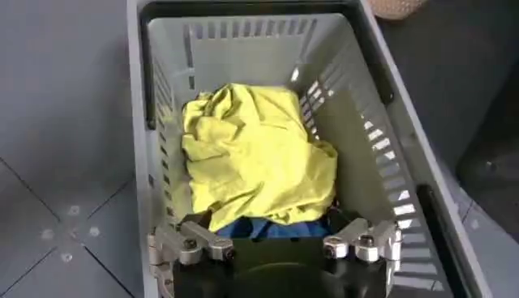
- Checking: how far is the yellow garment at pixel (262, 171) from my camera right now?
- 0.407 m
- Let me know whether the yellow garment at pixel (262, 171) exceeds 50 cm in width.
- nope
